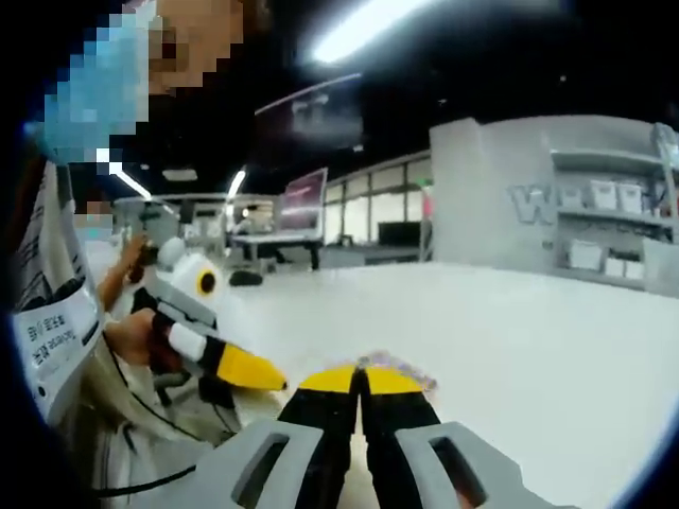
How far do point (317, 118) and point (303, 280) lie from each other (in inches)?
24.07

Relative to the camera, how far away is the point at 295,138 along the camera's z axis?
0.776 m

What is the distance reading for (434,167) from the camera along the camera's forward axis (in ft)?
9.241

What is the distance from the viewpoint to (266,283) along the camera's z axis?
1.968 feet

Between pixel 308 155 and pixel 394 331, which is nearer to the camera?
pixel 394 331

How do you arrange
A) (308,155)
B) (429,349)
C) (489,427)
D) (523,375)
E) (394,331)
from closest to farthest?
(489,427), (523,375), (429,349), (394,331), (308,155)

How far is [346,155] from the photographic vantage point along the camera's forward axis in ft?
2.353

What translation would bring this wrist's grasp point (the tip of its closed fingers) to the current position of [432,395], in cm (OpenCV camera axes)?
(5.7, 5.9, 3.5)

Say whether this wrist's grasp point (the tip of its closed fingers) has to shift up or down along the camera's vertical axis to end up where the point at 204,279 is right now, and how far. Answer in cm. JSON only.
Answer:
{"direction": "up", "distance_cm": 3.9}

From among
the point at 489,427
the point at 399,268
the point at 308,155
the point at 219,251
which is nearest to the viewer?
the point at 489,427

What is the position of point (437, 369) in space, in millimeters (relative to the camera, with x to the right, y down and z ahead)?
(87, 110, 204)

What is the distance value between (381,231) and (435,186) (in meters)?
1.471

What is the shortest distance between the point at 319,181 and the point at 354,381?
772 millimetres

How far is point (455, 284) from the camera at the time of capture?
2.124 ft

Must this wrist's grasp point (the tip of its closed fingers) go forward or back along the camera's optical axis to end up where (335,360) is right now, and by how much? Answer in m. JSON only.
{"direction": "forward", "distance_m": 0.100}

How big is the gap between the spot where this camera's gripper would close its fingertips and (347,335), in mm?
173

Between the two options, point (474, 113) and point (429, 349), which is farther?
point (474, 113)

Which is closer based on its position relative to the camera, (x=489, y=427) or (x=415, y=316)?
(x=489, y=427)

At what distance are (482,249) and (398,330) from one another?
2.674 m

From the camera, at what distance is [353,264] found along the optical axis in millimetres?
2475

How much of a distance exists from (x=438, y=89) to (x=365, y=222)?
10.375ft

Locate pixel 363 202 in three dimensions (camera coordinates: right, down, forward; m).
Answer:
(0.210, -1.355, 4.790)

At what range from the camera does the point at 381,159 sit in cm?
432.4

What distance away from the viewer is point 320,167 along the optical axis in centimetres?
79.9

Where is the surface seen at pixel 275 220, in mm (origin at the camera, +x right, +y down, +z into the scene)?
(-1859, -1040, 5033)

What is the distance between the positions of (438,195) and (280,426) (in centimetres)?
317.5

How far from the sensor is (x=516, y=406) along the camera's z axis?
123 millimetres
